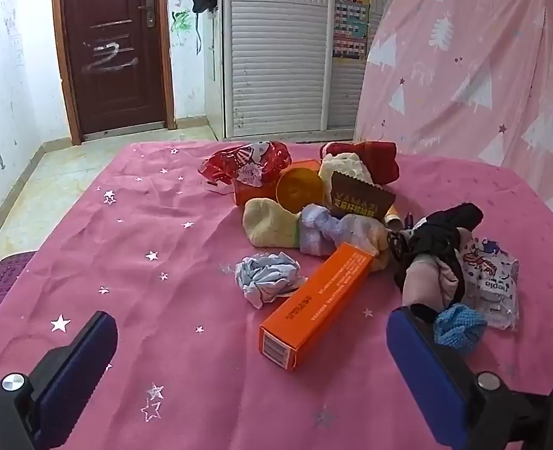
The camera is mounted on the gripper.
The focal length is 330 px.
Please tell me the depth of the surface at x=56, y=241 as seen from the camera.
22.9 centimetres
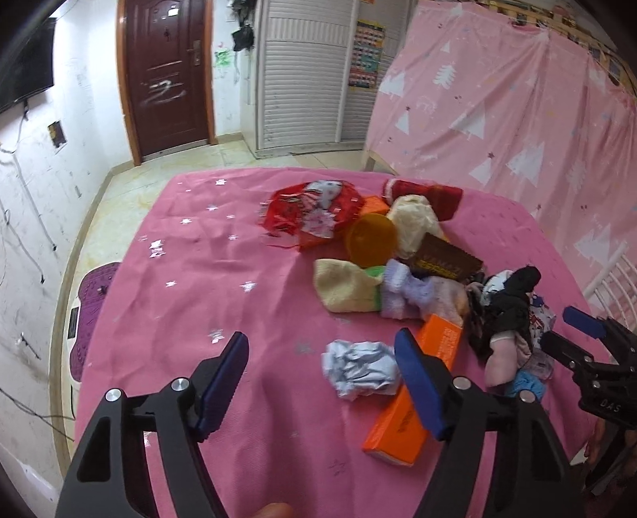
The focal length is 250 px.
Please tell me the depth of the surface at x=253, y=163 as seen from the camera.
186.3 centimetres
